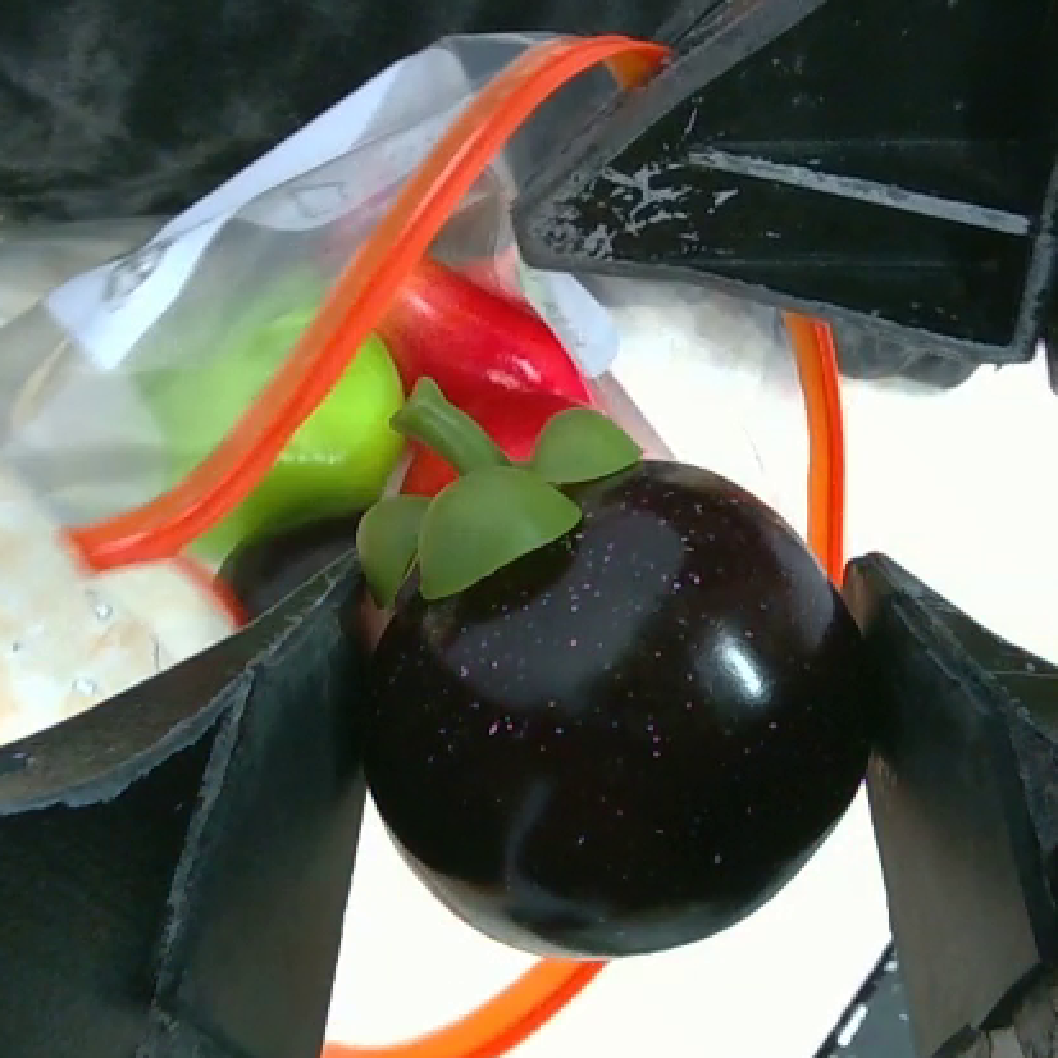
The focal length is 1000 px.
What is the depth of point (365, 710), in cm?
8.9
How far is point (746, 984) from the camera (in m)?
0.398
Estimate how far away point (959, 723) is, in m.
0.085
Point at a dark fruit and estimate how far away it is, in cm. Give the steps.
Position in the image: (621, 726)
Opposite edges: (523, 556), (735, 922)
Apparent size = √((735 - 523)² + (922 - 556)²) = 423 px
Physical size ≈ 4.8 cm
Distance from the camera = focal length · physical size / apparent size = 1000 · 4.8 / 423 = 11.3 cm
